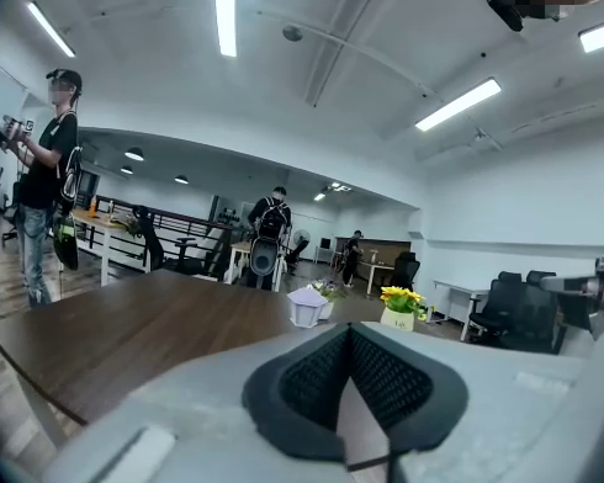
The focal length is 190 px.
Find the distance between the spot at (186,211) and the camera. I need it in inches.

195.9 in

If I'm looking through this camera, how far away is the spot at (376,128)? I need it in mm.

2959 mm

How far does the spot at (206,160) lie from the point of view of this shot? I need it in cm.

470.4 cm

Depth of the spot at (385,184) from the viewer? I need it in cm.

306.9 cm

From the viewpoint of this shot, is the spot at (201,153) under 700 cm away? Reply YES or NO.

YES

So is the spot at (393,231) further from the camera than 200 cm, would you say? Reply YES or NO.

YES

